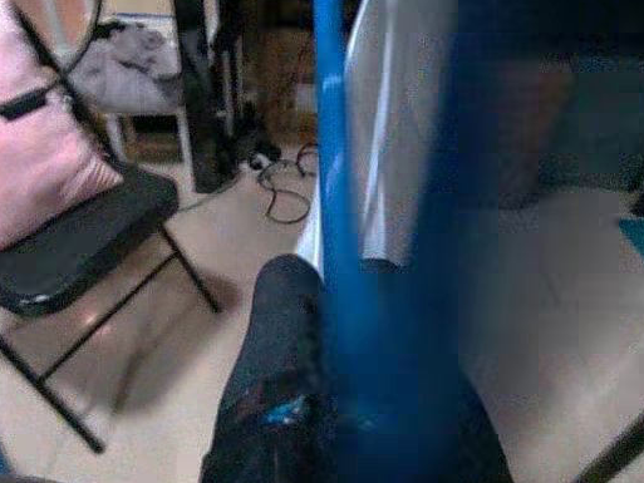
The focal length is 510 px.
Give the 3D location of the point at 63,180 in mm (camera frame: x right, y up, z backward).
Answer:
(-473, 112, -898)

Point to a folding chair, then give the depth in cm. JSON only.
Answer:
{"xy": [47, 267], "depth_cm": 83.5}

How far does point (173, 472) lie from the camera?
979 mm

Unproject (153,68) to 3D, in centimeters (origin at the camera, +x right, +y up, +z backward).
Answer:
(-49.5, 50.9, -146.2)

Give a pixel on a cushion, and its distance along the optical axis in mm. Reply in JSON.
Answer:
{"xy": [4, 139], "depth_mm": 814}

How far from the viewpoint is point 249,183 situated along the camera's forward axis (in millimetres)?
1750

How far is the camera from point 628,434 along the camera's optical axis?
0.503 m

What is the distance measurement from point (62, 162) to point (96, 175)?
0.069m

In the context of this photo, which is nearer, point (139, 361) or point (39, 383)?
point (39, 383)

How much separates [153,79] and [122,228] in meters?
0.730

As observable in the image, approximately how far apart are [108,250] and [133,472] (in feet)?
1.499

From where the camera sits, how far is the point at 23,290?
79.4 centimetres

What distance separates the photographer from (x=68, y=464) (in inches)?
39.25

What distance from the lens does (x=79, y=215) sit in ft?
3.063

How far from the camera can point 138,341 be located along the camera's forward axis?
4.074ft

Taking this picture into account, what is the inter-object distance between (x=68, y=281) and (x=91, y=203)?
0.192m

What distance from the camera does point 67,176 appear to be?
0.903m
